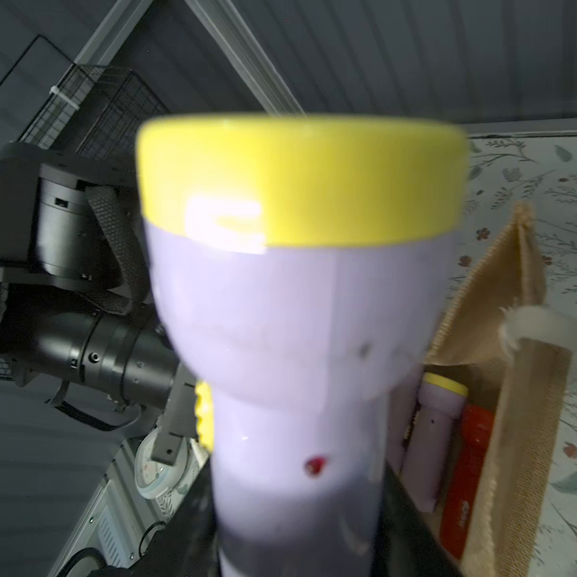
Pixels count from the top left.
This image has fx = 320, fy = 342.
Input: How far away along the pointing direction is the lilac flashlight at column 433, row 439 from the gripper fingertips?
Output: About 16.7 centimetres along the axis.
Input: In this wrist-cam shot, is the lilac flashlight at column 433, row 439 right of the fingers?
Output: Yes.
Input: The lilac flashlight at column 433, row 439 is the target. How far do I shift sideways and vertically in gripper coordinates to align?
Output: It's 13.3 centimetres to the right and 19.2 centimetres down in the gripper's frame.
